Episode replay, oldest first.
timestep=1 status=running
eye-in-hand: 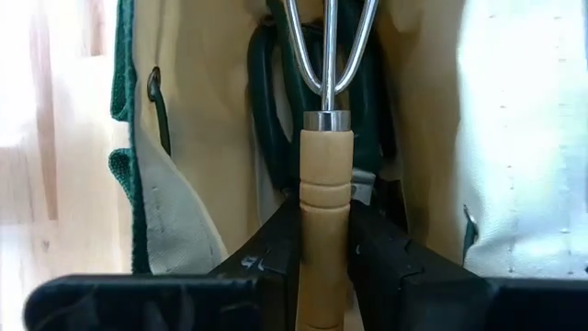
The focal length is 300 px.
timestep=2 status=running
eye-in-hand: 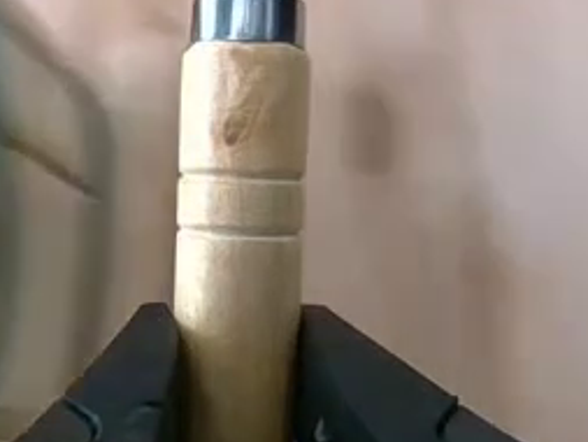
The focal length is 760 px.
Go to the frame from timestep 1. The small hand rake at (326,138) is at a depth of 0.090 meters.
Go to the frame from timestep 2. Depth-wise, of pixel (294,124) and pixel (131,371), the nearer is pixel (131,371).
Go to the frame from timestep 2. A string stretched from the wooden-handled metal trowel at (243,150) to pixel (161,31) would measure 0.232 meters.
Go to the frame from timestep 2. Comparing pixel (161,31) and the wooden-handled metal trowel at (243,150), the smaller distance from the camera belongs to the wooden-handled metal trowel at (243,150).
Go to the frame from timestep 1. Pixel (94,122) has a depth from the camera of 0.213 meters.
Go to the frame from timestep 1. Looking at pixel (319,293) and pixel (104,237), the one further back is pixel (104,237).
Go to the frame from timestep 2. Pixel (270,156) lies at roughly 0.101 meters from the camera.
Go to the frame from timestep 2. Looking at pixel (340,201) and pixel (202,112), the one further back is pixel (340,201).
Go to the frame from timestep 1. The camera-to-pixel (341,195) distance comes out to 0.092 meters.
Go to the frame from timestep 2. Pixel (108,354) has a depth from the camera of 0.085 meters.
